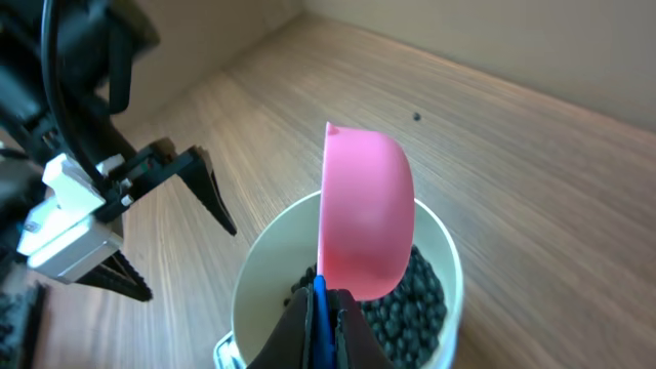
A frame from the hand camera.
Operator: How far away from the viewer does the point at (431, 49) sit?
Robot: 53.9cm.
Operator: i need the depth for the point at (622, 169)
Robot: 30.5cm.
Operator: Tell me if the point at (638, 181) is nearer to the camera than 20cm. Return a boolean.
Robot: False
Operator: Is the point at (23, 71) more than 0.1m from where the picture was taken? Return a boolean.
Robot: True
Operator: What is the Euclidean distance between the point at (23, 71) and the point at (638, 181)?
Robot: 48.4cm.
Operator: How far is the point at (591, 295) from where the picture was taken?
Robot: 25.4cm.
